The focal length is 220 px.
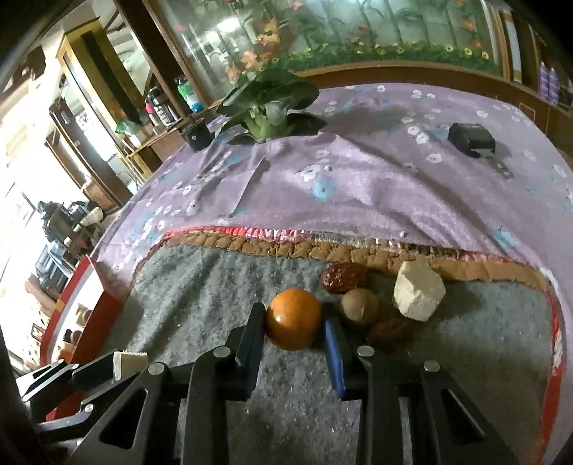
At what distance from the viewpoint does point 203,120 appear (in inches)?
15.98

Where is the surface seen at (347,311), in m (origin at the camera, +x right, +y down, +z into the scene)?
(0.030, 0.029, 0.107)

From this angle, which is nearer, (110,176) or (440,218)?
(440,218)

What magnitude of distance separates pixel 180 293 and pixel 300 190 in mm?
147

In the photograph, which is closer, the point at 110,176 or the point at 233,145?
the point at 233,145

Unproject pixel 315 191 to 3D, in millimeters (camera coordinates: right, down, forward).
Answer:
(25, -58, 198)

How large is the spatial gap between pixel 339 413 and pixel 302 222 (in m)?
0.14

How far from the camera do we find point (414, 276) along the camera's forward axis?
97 millimetres

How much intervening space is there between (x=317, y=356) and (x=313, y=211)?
114 mm

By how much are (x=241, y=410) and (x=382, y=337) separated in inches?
3.64

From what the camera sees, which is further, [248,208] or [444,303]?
[248,208]

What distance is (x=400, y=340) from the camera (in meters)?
0.10

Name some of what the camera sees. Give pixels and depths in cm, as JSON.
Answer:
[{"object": "small tan round fruit", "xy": [360, 306], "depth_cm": 10.5}, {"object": "pale angular chunk", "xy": [419, 295], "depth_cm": 9.0}, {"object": "orange", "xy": [294, 324], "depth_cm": 10.4}, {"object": "red date", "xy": [344, 277], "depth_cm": 12.4}]

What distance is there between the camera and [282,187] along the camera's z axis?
0.22 m

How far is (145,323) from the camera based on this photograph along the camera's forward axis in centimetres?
17.2

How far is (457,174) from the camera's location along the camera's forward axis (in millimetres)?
158

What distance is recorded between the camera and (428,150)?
0.621ft

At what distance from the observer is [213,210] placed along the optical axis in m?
0.25
